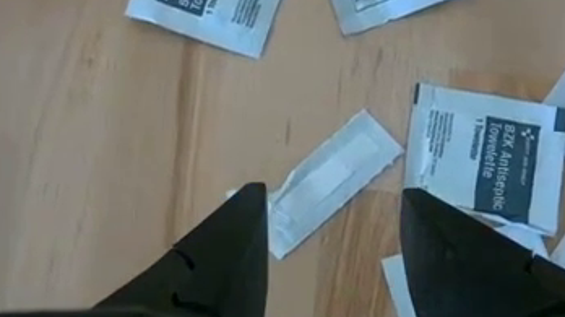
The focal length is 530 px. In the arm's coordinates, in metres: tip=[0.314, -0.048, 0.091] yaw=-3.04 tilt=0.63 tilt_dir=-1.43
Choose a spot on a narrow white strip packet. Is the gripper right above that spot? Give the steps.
Narrow white strip packet: pixel (335, 181)
Going straight down, the gripper lands at: (327, 233)
Offset right in the picture: about 0.003 m
Offset up in the picture: about 0.018 m
Picture right, in the arm's axes = (cos(yaw), sin(yaw)) = (cos(-3.04), sin(-3.04)) = (-0.995, -0.101)
Picture up, in the arm's axes = (-sin(yaw), cos(yaw)) = (0.101, -0.995)
Move = offset right * picture right + offset up * picture up = 0.003 * (-0.995, -0.101) + 0.018 * (0.101, -0.995) = (-0.001, -0.018) m
Target = tip + move = (0.314, -0.048) + (-0.001, -0.018) = (0.313, -0.066) m
Distance to move = sqrt((-0.001)^2 + (-0.018)^2) = 0.018 m
Lined up (within 0.02 m)? 0.018 < 0.02, so yes
